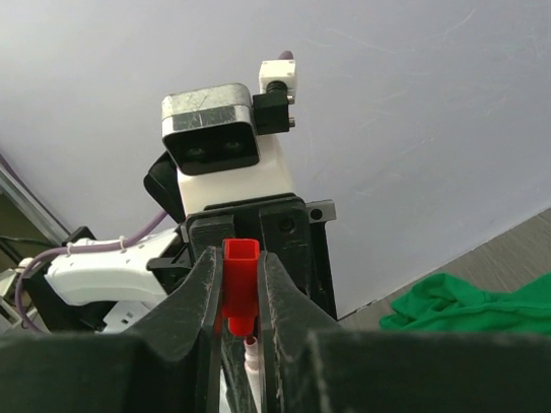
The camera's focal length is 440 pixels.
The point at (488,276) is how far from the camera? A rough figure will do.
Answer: 64 cm
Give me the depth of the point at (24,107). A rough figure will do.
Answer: 67 cm
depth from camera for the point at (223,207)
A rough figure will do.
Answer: 22 cm
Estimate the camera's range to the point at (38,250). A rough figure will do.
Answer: 72 cm
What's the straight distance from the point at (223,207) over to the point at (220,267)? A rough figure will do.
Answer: 10 cm
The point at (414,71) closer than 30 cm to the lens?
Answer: No
